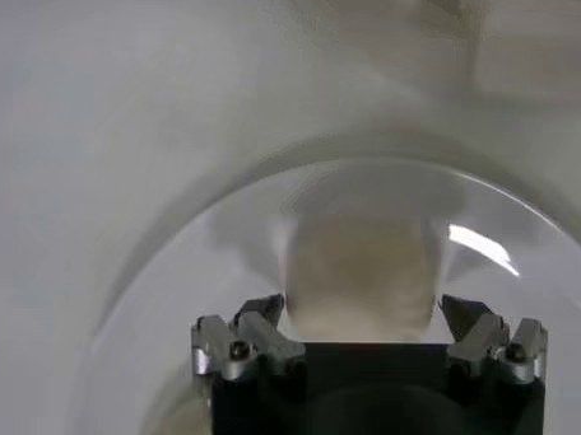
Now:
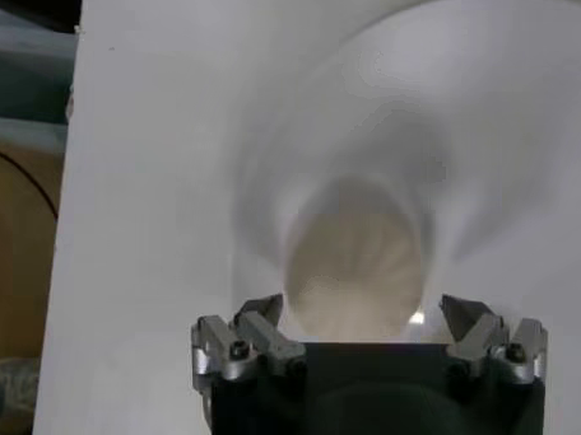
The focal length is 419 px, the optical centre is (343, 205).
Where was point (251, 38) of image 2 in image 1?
[100, 197]
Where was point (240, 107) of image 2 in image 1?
[89, 272]
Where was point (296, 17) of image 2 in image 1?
[148, 172]
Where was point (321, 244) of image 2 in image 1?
[181, 421]
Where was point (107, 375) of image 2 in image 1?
out of view
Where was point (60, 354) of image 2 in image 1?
out of view
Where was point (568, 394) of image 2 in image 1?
out of view
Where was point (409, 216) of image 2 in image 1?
hidden
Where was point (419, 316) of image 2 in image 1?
out of view
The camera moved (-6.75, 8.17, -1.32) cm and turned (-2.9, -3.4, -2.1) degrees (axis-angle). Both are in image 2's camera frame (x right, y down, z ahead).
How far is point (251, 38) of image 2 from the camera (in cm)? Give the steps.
Match in image 1: (100, 197)
Lens distortion: small
With the camera's turn undone = (100, 197) rotated by (2.9, 3.4, 2.1) degrees = (132, 168)
Disparity in y = 168 - 38 = 130 px
Pixels from centre = 168 - 205 = -37 px
Depth = (focal length × move down - pixels from centre × move ahead) / disparity = (419 × 8.17 - (-37) × (-1.32)) / 130 = (3423.23 - 48.84) / 130 = 3374.39 / 130 = 26.0 cm
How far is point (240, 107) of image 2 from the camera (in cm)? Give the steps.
Match in image 1: (89, 272)
Lens distortion: small
With the camera's turn undone = (89, 272) rotated by (2.9, 3.4, 2.1) degrees = (121, 240)
Disparity in y = 240 - 107 = 133 px
Pixels from centre = 240 - 205 = 35 px
Depth = (focal length × move down - pixels from centre × move ahead) / disparity = (419 × 8.17 - 35 × (-1.32)) / 133 = (3423.23 - (-46.2)) / 133 = 3469.43 / 133 = 26.1 cm
